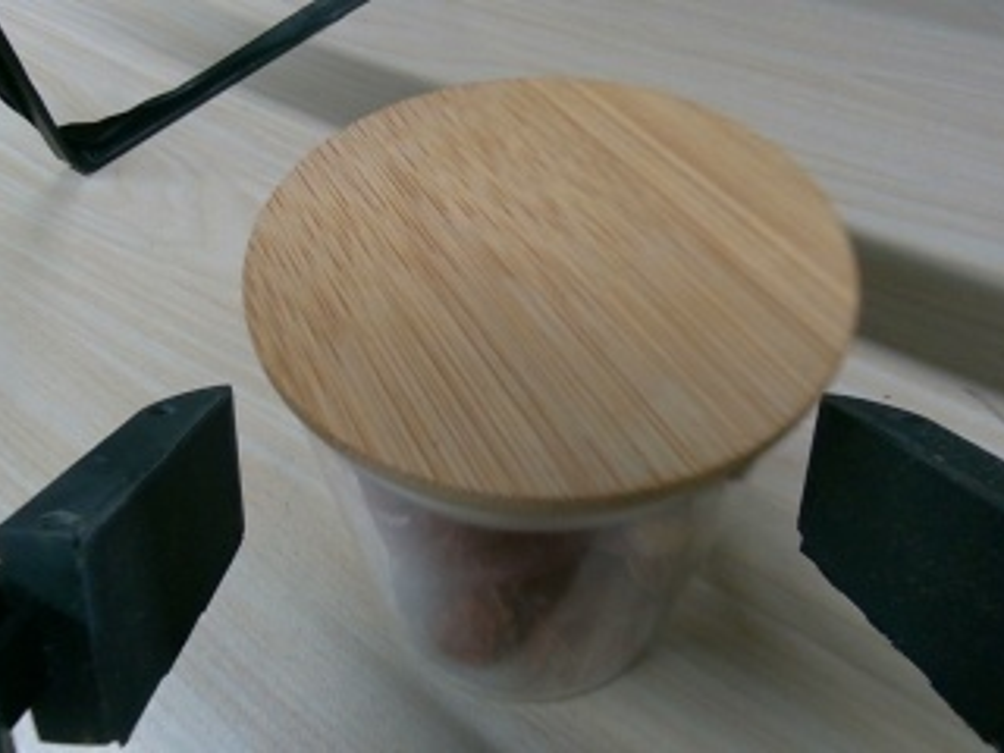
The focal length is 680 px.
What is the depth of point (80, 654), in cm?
5.9
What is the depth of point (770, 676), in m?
0.128
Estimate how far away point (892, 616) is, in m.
0.074
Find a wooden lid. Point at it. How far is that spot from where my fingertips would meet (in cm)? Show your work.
Where the fingertips would meet: at (510, 415), depth ≈ 11.2 cm
Wooden lid: at (553, 287), depth ≈ 7.2 cm
Ahead = object depth − fingertip depth = 7.2 − 11.2 = -4.0 cm
Right of the fingertips ≈ 0.1 cm
Down from the fingertips ≈ -1.6 cm
Straight-line distance = √(ahead² + right² + down²) = √((-4.0)² + 0.1² + (-1.6)²) = 4.3 cm
